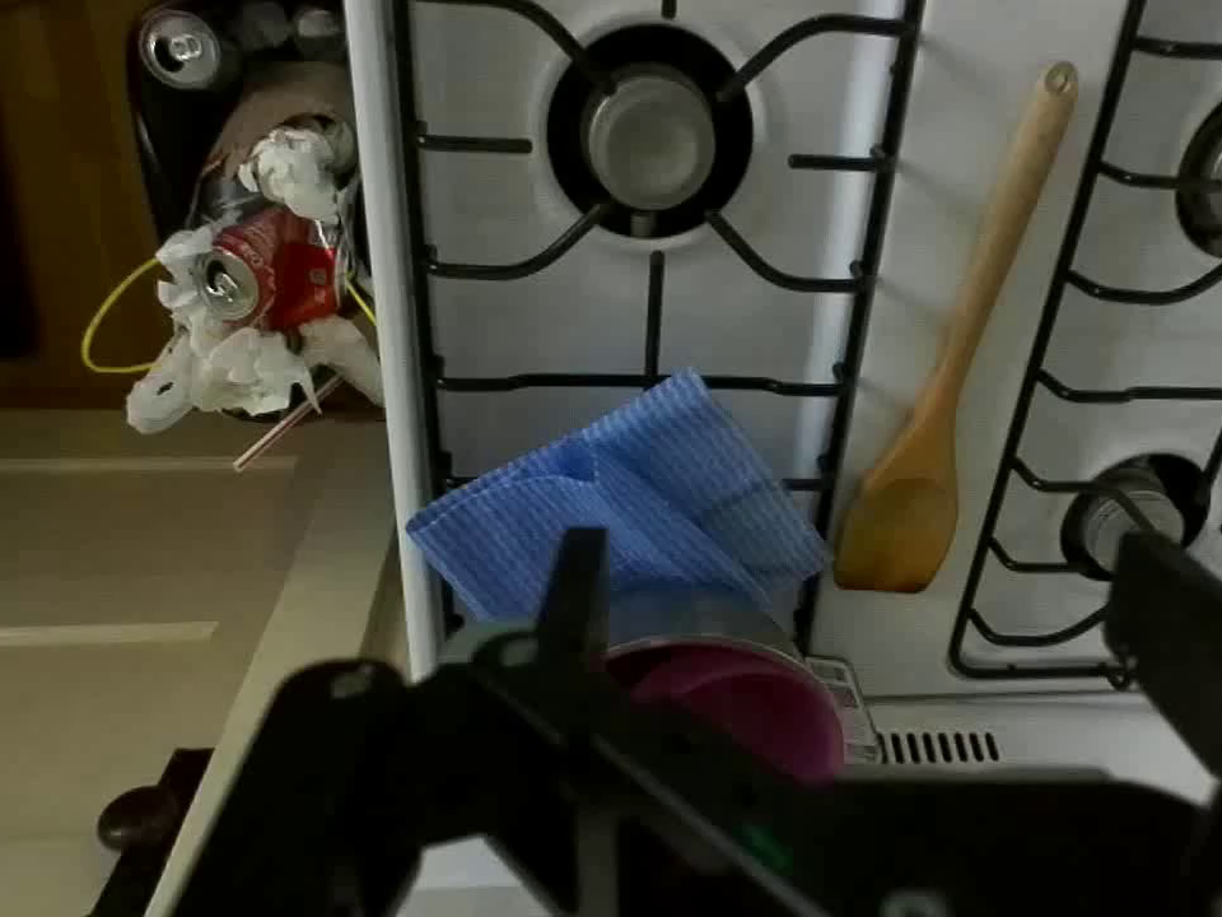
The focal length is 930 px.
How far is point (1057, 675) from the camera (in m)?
0.650
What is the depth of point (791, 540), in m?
0.523
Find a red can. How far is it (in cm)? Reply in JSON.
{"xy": [271, 263], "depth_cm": 66.6}
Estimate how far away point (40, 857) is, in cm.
77.9
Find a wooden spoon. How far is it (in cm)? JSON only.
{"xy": [905, 504], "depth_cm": 54.5}
